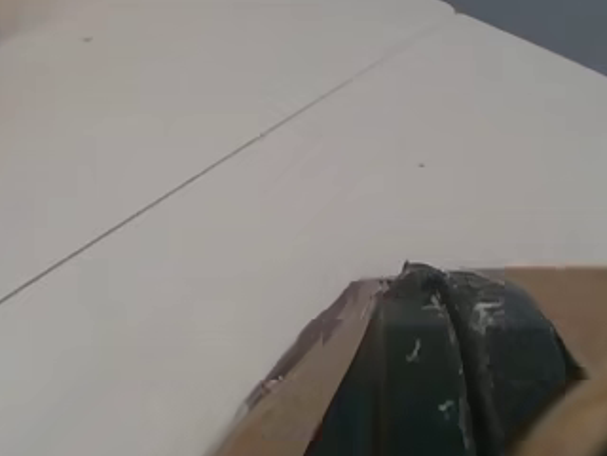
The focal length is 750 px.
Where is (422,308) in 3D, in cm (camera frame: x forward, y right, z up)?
(7.7, 1.2, -0.8)

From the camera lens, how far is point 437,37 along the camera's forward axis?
627 millimetres

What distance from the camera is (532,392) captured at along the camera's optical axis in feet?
0.21

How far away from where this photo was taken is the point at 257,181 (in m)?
0.42

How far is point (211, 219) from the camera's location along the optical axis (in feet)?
1.28

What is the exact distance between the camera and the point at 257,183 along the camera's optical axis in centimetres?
42.1

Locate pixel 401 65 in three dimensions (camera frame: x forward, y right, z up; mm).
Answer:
(568, 75, 124)

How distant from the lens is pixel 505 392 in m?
0.07

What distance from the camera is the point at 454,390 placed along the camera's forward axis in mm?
66

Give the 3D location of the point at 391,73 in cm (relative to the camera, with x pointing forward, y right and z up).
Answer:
(55.4, 6.6, 11.5)

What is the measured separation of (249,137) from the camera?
457mm

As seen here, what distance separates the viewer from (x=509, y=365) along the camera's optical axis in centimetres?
6.8
